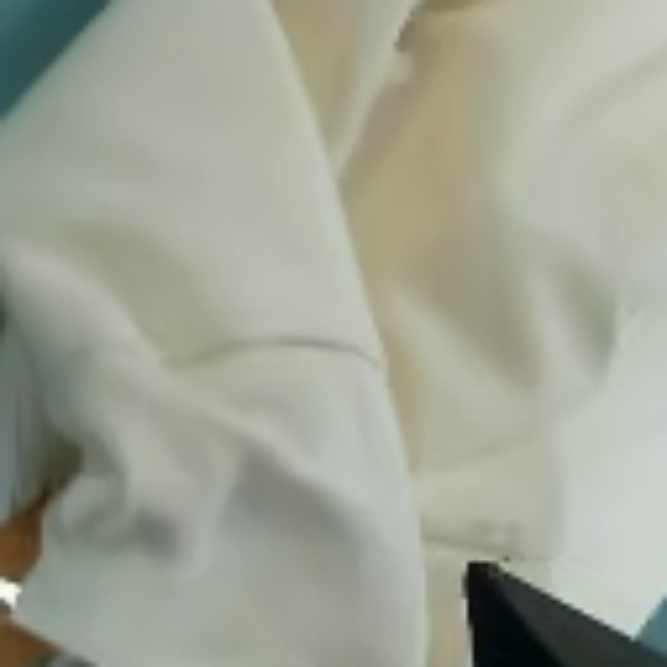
**For this image, determine the depth of the surface at 112,44. (Unit: cm)**
19.9 centimetres

**Quick one: depth of the surface at 7,259 in cm?**
19.7 centimetres

**Which one is more in the foreground, the surface at 39,653 or the surface at 2,128?**
the surface at 2,128

**Give the depth of the surface at 39,433 relative to the camera. (Unit: cm)**
21.7 centimetres

**Taking depth into account, what's the distance between the surface at 2,223 and the surface at 39,433 in cm?**
4.1 centimetres

**Quick one: depth of the surface at 55,2 in cm?**
19.1 centimetres

